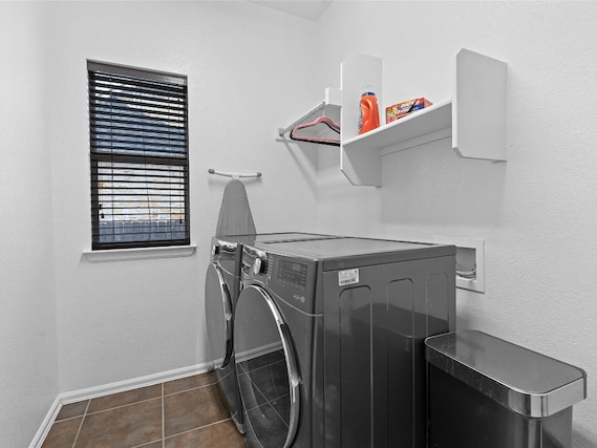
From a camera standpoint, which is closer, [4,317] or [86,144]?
[4,317]

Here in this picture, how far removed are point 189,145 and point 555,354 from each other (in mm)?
2178

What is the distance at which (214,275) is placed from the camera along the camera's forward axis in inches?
71.0

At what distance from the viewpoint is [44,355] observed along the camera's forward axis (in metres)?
1.75

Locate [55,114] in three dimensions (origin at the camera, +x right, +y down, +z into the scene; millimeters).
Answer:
(-1409, -633, 1938)

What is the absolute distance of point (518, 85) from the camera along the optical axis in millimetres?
1090

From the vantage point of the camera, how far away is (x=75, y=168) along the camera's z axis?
6.49ft

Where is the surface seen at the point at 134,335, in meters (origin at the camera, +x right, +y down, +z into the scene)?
(-1.05, 0.71, 2.13)

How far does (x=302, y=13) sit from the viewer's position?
2.48 meters

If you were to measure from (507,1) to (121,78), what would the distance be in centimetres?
212

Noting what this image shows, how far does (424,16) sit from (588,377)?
1.53 meters

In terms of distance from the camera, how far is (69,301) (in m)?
1.98

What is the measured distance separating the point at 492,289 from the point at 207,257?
68.5 inches

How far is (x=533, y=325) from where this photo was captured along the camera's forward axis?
1054mm

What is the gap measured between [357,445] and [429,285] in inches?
21.2

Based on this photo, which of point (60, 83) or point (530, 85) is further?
point (60, 83)

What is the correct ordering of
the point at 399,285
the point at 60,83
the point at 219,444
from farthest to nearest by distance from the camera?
the point at 60,83 > the point at 219,444 > the point at 399,285

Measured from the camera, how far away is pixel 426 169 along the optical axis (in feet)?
4.90

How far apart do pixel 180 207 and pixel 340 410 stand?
5.66 feet

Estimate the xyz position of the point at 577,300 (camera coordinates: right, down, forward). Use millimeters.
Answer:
(824, 226, 937)

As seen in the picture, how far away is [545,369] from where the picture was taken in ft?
2.75

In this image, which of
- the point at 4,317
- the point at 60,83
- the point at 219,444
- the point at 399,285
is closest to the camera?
the point at 399,285
